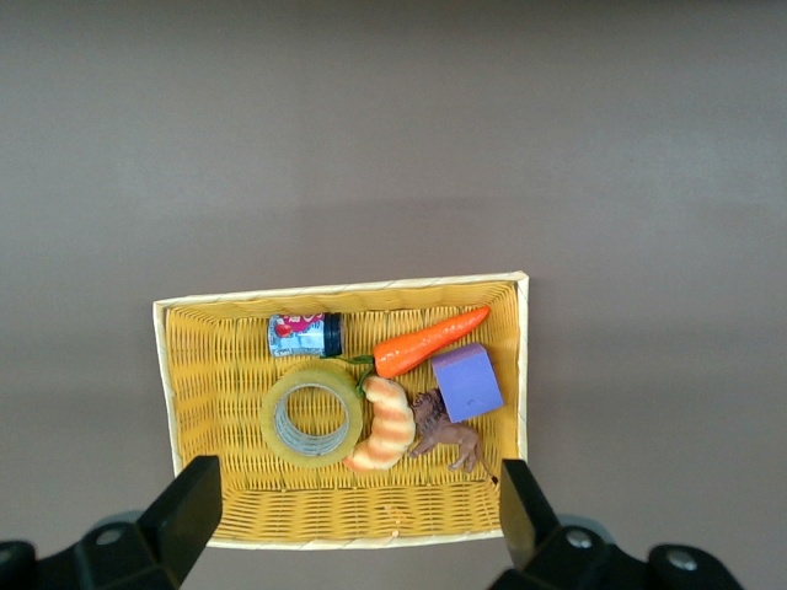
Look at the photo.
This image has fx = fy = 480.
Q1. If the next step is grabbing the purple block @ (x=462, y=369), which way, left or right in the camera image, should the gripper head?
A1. right

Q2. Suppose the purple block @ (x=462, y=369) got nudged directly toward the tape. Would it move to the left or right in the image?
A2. left

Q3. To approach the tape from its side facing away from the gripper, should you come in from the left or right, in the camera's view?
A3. left

